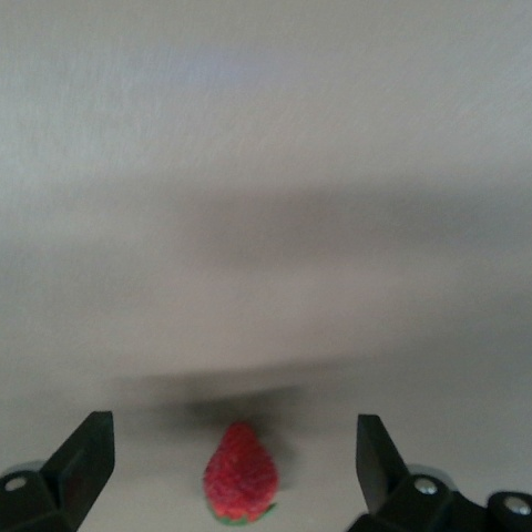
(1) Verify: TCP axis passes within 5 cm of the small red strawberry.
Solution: yep
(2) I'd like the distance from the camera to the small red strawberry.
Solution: Estimated at 17.0 cm.
